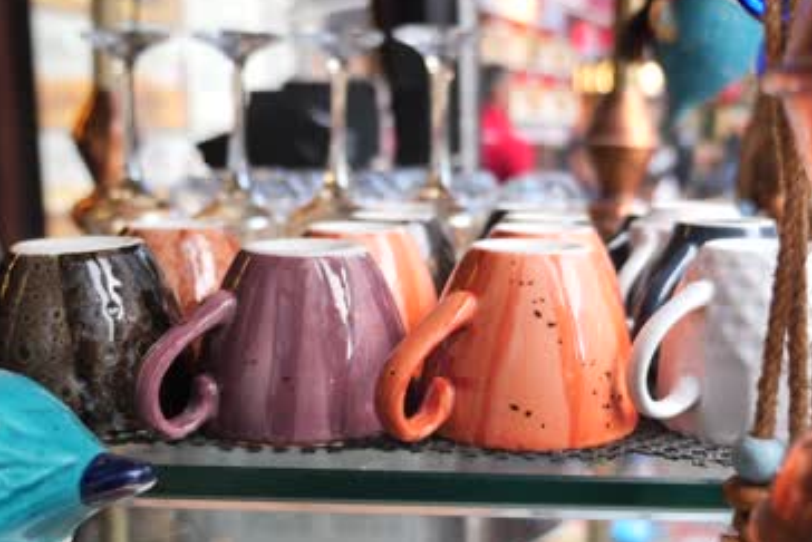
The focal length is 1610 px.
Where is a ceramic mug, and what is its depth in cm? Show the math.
Location: (284, 346)
Edge pixels: (150, 424), (389, 288)
Size in pixels = √((389 - 150)² + (424 - 288)²) = 275 px
Actual size ≈ 11.7 cm
Depth = focal length × actual size / size in pixels = 1610 × 11.7 / 275 = 68.5 cm
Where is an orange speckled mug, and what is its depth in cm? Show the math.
Location: (516, 353)
Edge pixels: (378, 404), (623, 315)
Size in pixels = √((623 - 378)² + (404 - 315)²) = 261 px
Actual size ≈ 11.1 cm
Depth = focal length × actual size / size in pixels = 1610 × 11.1 / 261 = 68.5 cm
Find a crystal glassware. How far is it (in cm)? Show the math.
Location: (237, 146)
Edge pixels: (233, 30), (242, 237)
Size in pixels = √((242 - 233)² + (237 - 30)²) = 207 px
Actual size ≈ 12.4 cm
Depth = focal length × actual size / size in pixels = 1610 × 12.4 / 207 = 96.4 cm
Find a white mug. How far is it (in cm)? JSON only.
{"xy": [726, 342], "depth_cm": 69.0}
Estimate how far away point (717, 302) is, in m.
0.694
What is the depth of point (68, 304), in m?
0.686
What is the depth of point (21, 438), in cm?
57.0
